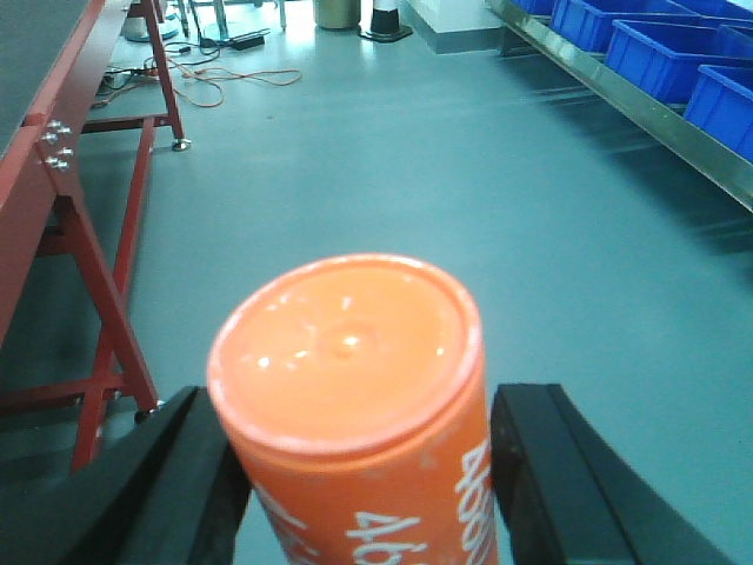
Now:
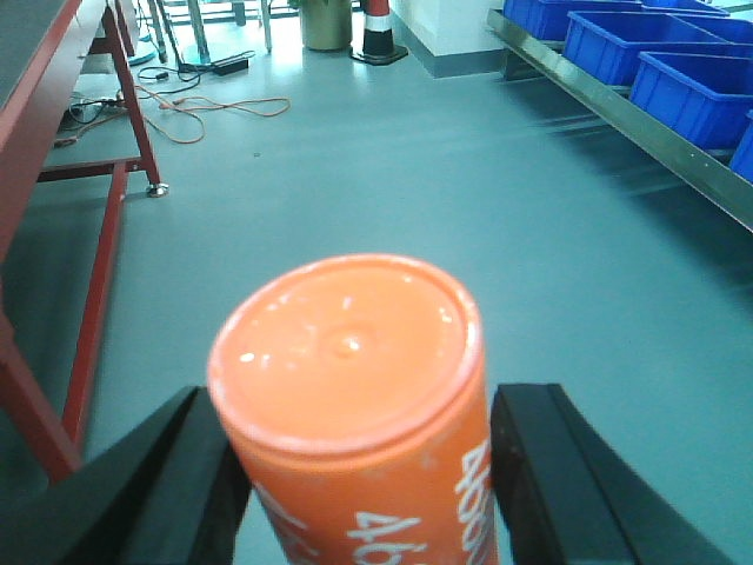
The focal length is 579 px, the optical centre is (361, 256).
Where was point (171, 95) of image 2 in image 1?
[193, 66]
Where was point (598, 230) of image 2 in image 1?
[575, 182]
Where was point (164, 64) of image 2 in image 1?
[187, 39]
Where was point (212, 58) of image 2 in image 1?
[230, 34]
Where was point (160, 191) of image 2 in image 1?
[183, 145]
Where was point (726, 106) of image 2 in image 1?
[683, 64]
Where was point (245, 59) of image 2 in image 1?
[261, 36]
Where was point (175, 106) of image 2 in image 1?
[197, 75]
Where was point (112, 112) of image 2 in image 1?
[139, 80]
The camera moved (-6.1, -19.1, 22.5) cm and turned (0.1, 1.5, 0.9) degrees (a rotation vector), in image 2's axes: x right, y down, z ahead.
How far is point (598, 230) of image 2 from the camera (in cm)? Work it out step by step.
Same point in image 1: (575, 182)
Lens distortion: small
Corrected for the turn = (575, 182) rotated by (-0.1, -1.5, -0.9) degrees = (557, 181)
Disparity in y = 181 − 230 = -49 px
Pixels from centre = 181 − 256 = -75 px
Depth = (focal length × move down − pixels from centre × move ahead) ÷ disparity = (579 × (-19.1) − (-75) × 22.5) ÷ (-49) = (-11058.9 − (-1687.5)) ÷ (-49) = -9371.4 ÷ (-49) = 191.3 cm
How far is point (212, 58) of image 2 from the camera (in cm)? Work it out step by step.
Same point in image 1: (230, 34)
Lens distortion: small
Corrected for the turn = (230, 34) rotated by (-0.1, -1.5, -0.9) degrees = (211, 36)
Disparity in y = 36 − 58 = -22 px
Pixels from centre = 36 − 256 = -220 px
Depth = (focal length × move down − pixels from centre × move ahead) ÷ disparity = (579 × (-19.1) − (-220) × 22.5) ÷ (-22) = (-11058.9 − (-4950)) ÷ (-22) = -6108.9 ÷ (-22) = 277.7 cm
